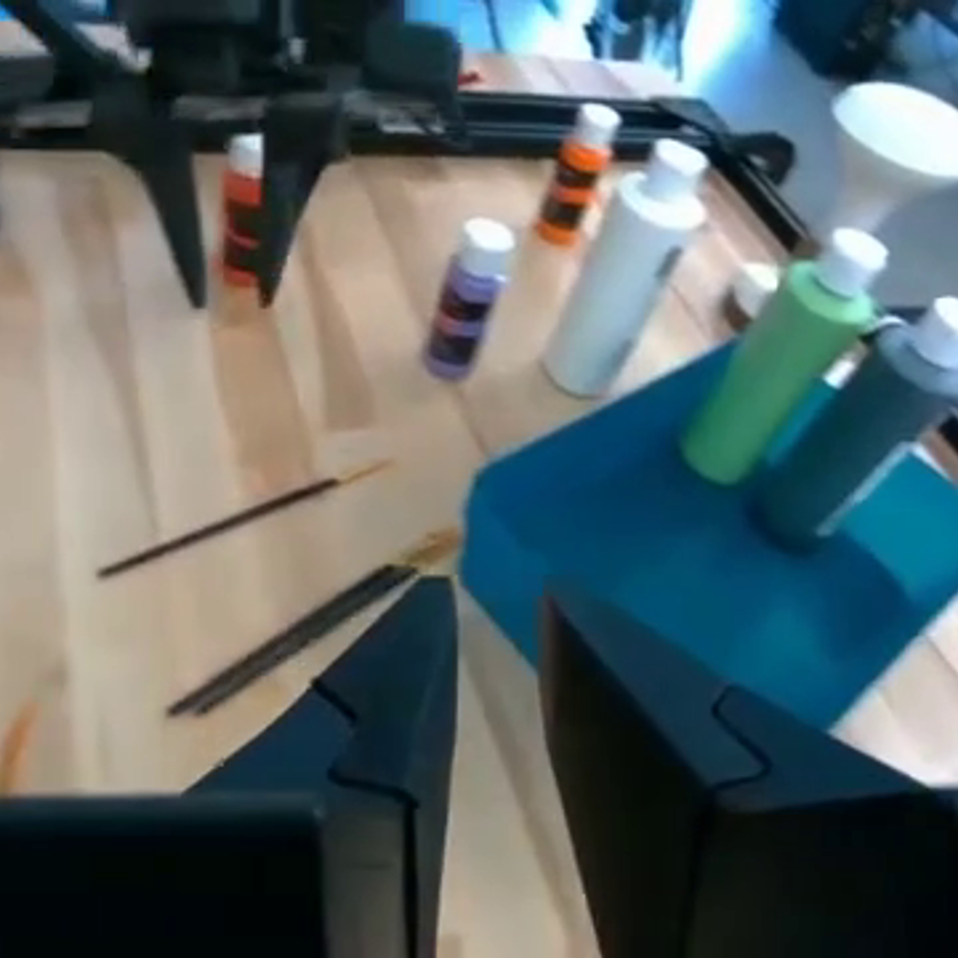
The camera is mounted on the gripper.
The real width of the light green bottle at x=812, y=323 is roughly 4.7 centimetres.
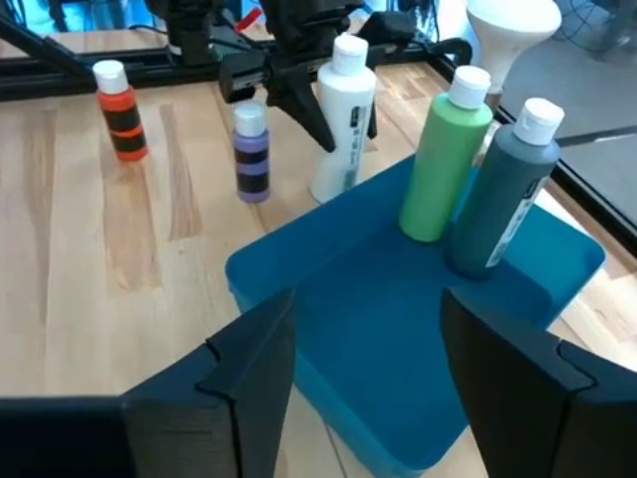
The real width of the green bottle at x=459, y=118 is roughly 4.7 centimetres.
